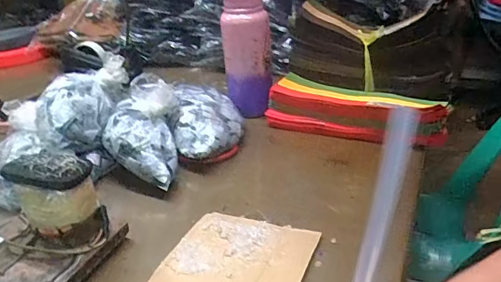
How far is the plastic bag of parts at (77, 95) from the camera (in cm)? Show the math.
Endpoints: (107, 51), (63, 148)
Actual size ≈ 17.5 cm
Size in pixels = √((107 - 63)² + (148 - 51)²) = 107 px
Focal length ≈ 430 px
Distance from the camera = focal length · actual size / size in pixels = 430 · 17.5 / 107 = 70.3 cm
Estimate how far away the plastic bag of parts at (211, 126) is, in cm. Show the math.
Endpoints: (200, 85), (200, 160)
Actual size ≈ 13.2 cm
Size in pixels = 160 - 85 = 75 px
Distance from the camera = focal length · actual size / size in pixels = 430 · 13.2 / 75 = 75.7 cm
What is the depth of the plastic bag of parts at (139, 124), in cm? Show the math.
Endpoints: (150, 72), (150, 183)
Actual size ≈ 17.3 cm
Size in pixels = 183 - 72 = 111 px
Distance from the camera = focal length · actual size / size in pixels = 430 · 17.3 / 111 = 67.0 cm
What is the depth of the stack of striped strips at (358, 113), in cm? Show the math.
Endpoints: (269, 98), (447, 130)
Actual size ≈ 31.3 cm
Size in pixels = √((447 - 269)² + (130 - 98)²) = 181 px
Distance from the camera = focal length · actual size / size in pixels = 430 · 31.3 / 181 = 74.4 cm
